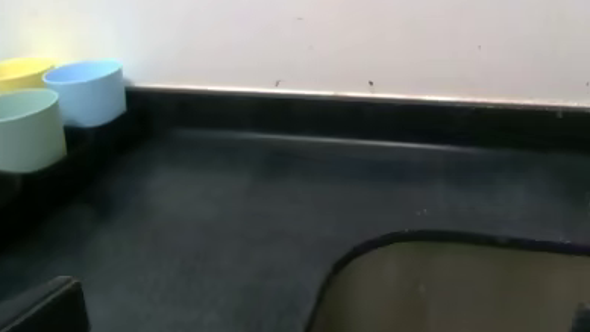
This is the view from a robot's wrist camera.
The camera sees pixel x=143, y=166 at a depth of 50.9cm.
The camera sees pixel x=47, y=137 at a depth of 44.8cm.
The camera sees pixel x=29, y=244 at a depth of 41.1cm.
